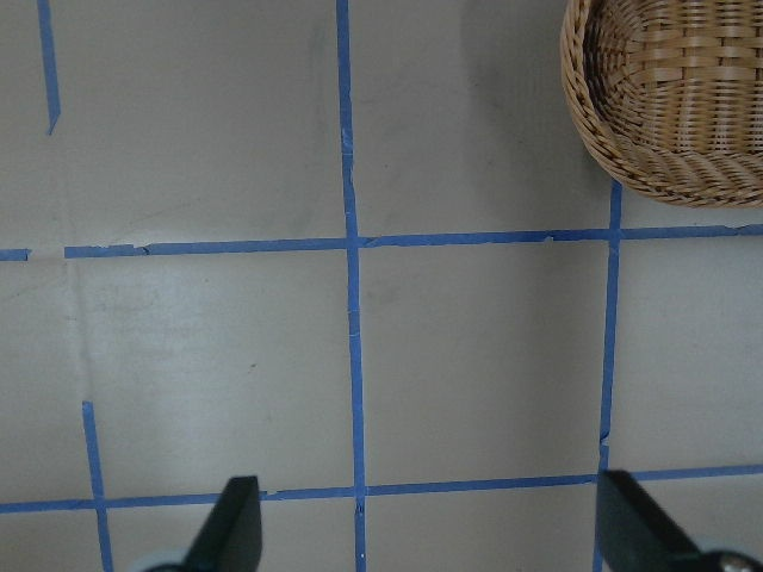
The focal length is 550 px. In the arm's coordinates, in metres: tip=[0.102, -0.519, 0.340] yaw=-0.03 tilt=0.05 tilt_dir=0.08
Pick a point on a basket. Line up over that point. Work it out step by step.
Basket: at (663, 74)
Spot straight below the gripper: (381, 310)
Offset right in the image: about 0.239 m
Offset up in the image: about 0.197 m
Image right, in the arm's axes = (cos(yaw), sin(yaw)) = (cos(-0.03), sin(-0.03)) = (1.000, -0.030)
Image up, in the arm's axes = (-sin(yaw), cos(yaw)) = (0.030, 1.000)
Move = offset right * image right + offset up * image up = 0.239 * (1.000, -0.030) + 0.197 * (0.030, 1.000) = (0.245, 0.190) m
New position = tip + move = (0.102, -0.519) + (0.245, 0.190) = (0.347, -0.329) m
Distance to move = sqrt(0.245^2 + 0.190^2) = 0.310 m
Lined up to begin with (within 0.02 m)? 0.310 >= 0.02, so no
